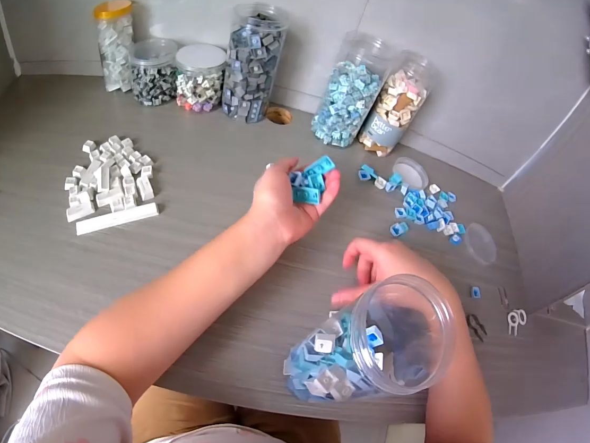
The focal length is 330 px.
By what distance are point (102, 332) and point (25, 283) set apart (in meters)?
0.172

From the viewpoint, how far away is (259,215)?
0.334m

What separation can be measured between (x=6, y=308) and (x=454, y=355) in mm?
533

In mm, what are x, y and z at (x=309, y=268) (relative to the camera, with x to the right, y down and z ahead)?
(20, 61, 430)

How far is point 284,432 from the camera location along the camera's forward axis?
435 millimetres

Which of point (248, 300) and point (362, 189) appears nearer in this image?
point (248, 300)

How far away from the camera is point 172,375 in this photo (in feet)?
1.052

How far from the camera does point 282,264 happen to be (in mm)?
426

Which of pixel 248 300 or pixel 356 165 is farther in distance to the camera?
pixel 356 165

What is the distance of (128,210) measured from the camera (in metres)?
0.390

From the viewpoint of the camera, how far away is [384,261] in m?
0.367

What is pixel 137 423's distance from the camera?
0.380 metres

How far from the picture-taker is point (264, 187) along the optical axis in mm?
352

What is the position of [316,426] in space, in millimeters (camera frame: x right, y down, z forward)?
(52, 343, 477)

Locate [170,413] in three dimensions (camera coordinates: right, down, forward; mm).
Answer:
(-175, 283, 395)

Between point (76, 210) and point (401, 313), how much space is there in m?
0.418

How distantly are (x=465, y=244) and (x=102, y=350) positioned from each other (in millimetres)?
575

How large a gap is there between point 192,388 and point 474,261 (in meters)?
0.503

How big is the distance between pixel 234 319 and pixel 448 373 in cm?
26.2

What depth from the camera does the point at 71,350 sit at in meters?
0.225
